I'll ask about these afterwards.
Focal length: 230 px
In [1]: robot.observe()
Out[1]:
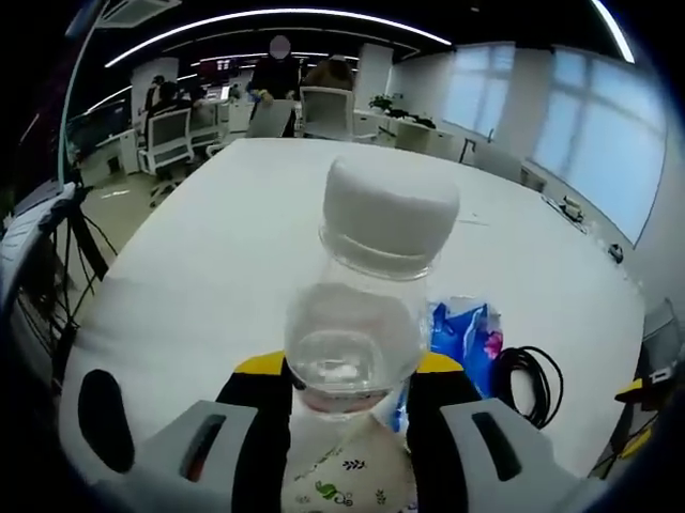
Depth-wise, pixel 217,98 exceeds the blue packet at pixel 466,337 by 204 cm.
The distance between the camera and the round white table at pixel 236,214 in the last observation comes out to 33 cm.
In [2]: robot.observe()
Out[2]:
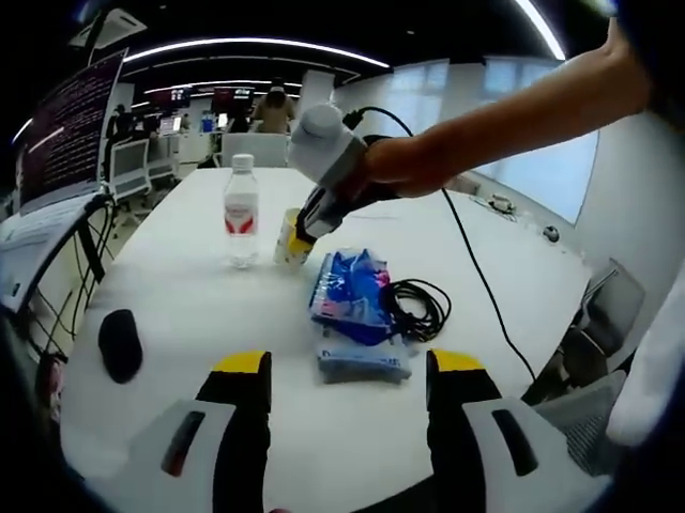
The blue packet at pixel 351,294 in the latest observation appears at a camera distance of 28 cm.
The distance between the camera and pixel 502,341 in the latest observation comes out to 29 cm.
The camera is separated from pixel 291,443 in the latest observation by 14 cm.
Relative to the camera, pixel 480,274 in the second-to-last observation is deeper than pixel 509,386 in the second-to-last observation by 16 cm.
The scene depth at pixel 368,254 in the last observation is 35 cm.
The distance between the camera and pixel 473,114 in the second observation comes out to 15 cm.
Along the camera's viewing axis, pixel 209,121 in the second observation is 378 cm out.
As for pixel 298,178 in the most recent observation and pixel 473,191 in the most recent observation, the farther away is pixel 473,191 in the most recent observation.
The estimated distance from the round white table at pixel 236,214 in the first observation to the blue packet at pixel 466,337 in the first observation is 36 cm.
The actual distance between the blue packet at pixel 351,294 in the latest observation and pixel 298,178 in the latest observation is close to 74 cm.
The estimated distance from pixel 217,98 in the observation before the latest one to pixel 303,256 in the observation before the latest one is 345 cm.
